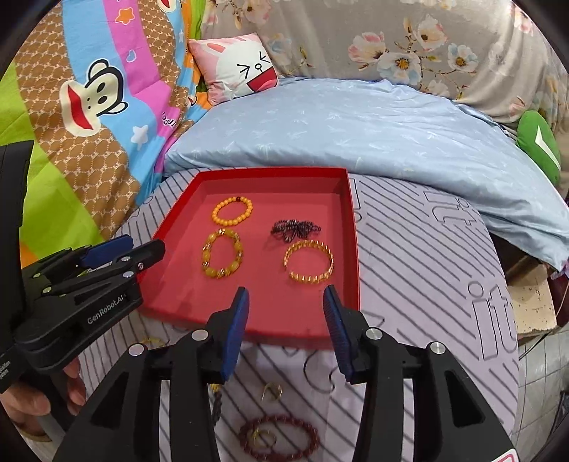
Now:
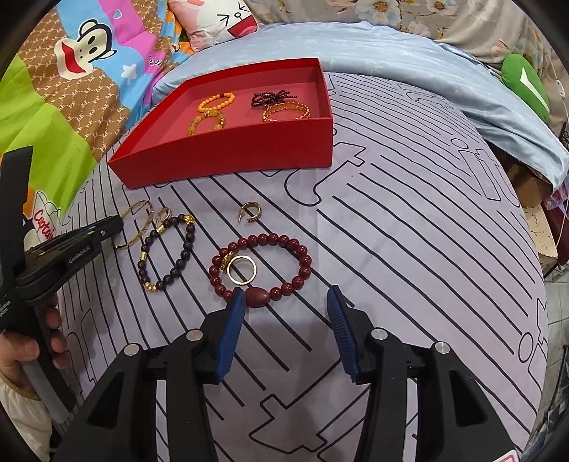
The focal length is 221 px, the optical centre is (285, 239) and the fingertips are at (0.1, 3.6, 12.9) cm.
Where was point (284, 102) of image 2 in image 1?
[307, 240]
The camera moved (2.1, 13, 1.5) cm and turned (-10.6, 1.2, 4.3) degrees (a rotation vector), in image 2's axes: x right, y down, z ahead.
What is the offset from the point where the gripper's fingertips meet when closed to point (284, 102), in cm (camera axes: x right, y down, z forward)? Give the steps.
In image 1: (307, 240)
Lens distortion: too large to triangulate
Estimated depth ≈ 25.2 cm
Right of the camera ≈ -0.2 cm
Down from the camera ≈ -18.0 cm
Offset = (right, down, depth) - fingertips = (-0.2, -18.0, 25.2) - (0.1, 3.6, 12.9) = (-0.3, -21.6, 12.3) cm
Between the fingers? no
